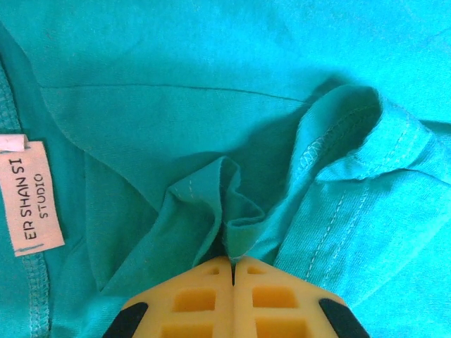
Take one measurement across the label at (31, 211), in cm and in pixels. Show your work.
Physical size ≈ 3.6 cm
Edges: (19, 151), (39, 251)
Apparent size = sqrt((39 - 19)^2 + (251 - 151)^2) = 102 px
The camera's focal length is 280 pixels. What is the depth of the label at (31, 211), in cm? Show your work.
Distance = focal length * physical size / apparent size = 280 * 3.6 / 102 = 9.9 cm
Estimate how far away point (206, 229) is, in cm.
10.1
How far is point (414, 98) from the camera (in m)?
0.115
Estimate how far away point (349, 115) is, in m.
0.103
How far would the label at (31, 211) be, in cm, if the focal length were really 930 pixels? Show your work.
Distance = focal length * physical size / apparent size = 930 * 3.6 / 102 = 32.8 cm
